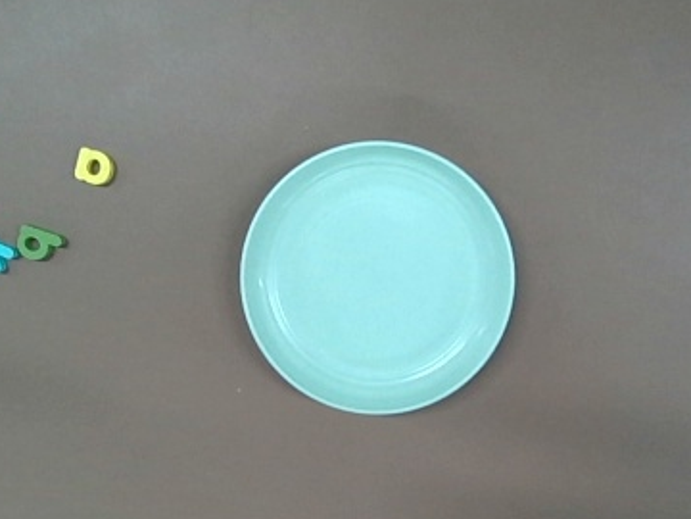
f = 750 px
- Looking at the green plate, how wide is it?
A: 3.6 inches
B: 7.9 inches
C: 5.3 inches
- B
